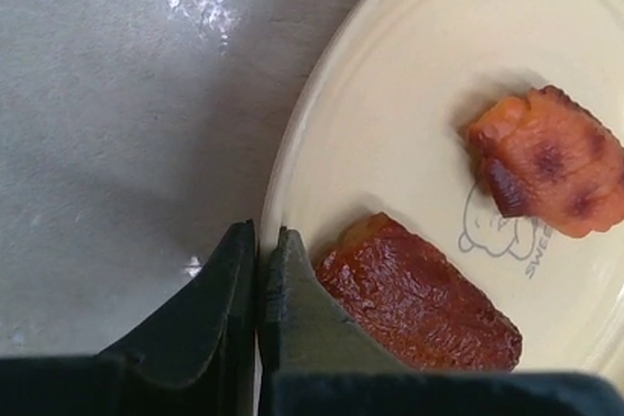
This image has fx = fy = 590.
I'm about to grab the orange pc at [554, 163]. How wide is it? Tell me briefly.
0.043m or so.
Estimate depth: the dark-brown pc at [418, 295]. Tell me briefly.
Roughly 0.158m from the viewpoint.
